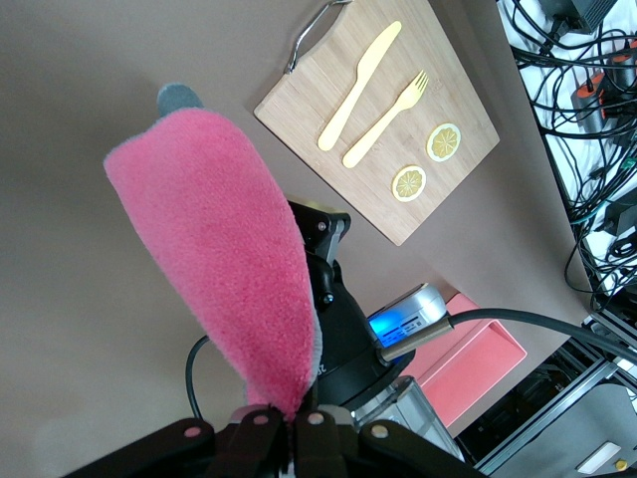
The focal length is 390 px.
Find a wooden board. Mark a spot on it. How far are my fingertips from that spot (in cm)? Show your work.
Where the fingertips would meet: at (297, 389), depth: about 16.4 cm
Wooden board: at (304, 100), depth: about 45.0 cm
Forward = object depth - fingertip depth = 45.0 - 16.4 = 28.6 cm
Right of the fingertips: about -1.0 cm
Down from the fingertips: about -22.9 cm
Distance = sqrt(forward^2 + right^2 + down^2) = sqrt(28.6^2 + (-1.0)^2 + (-22.9)^2) = 36.7 cm
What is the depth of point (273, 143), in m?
0.476
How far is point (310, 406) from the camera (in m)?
0.129
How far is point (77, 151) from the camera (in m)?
0.399
